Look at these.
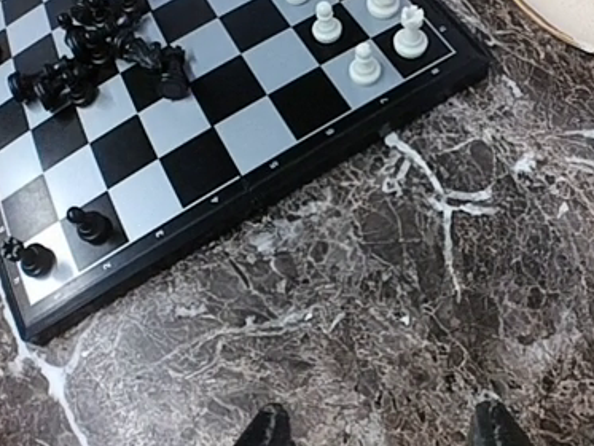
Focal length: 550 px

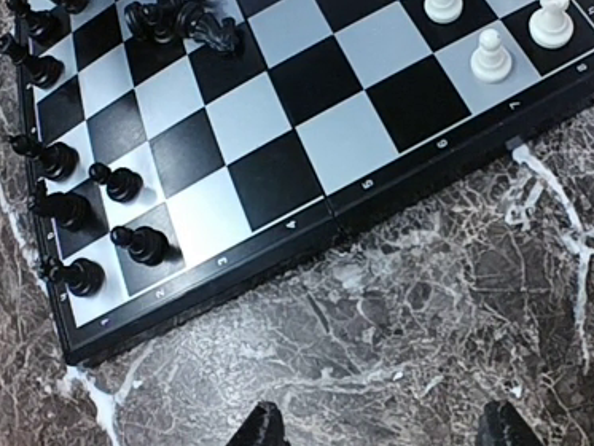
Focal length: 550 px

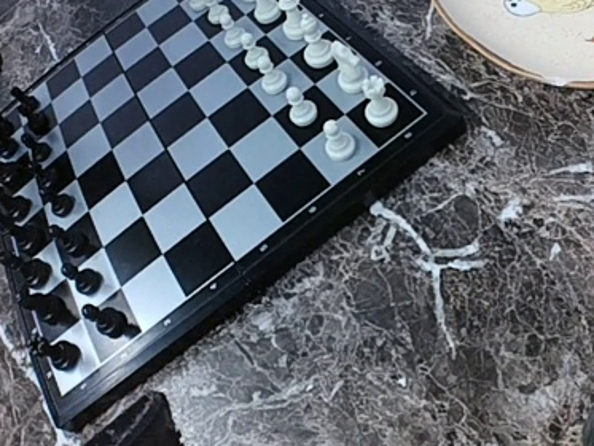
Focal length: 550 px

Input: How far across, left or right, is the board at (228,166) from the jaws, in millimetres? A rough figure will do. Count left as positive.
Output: 87
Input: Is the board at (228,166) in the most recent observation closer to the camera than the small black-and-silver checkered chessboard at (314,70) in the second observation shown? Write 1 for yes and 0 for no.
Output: 0
